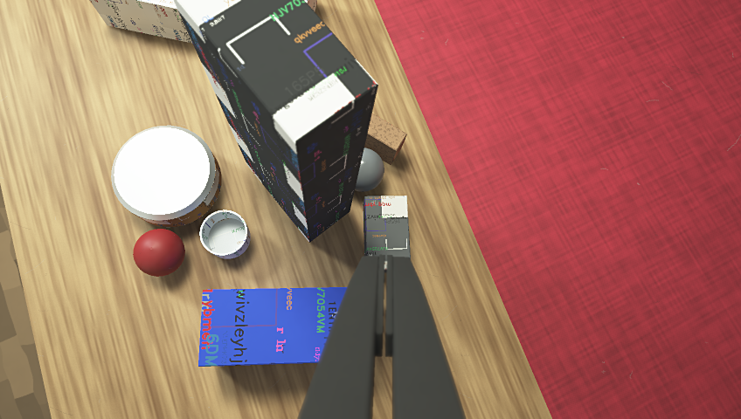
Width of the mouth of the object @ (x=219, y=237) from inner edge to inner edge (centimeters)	3.6 centimetres
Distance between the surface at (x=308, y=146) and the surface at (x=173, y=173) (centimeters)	22.8 centimetres
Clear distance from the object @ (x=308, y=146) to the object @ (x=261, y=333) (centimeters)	4.5 centimetres
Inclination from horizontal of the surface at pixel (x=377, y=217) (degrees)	0 degrees
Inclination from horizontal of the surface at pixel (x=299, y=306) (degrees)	0 degrees
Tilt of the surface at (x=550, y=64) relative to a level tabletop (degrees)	0 degrees
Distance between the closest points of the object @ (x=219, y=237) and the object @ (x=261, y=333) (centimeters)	3.1 centimetres
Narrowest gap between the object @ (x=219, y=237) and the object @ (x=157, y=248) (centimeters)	1.5 centimetres
